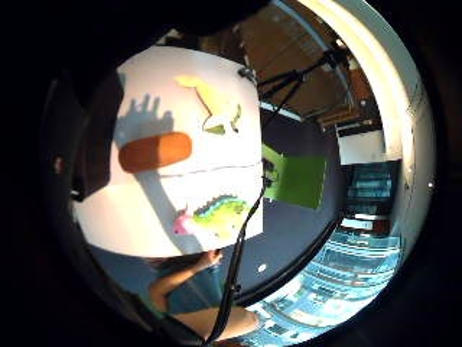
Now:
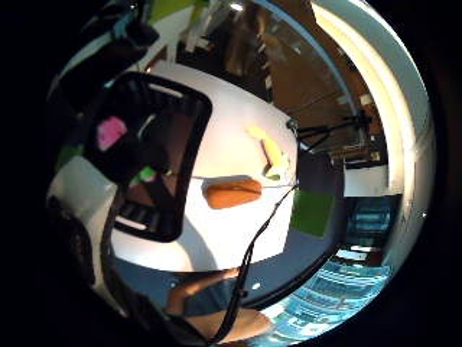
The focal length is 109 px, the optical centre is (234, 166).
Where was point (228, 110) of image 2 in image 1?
[155, 71]
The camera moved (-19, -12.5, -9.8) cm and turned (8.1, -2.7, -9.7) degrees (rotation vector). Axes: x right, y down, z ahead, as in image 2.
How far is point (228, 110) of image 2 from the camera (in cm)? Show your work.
Match in image 1: (155, 71)
Lens distortion: too large to triangulate
Estimated depth ≈ 40.3 cm
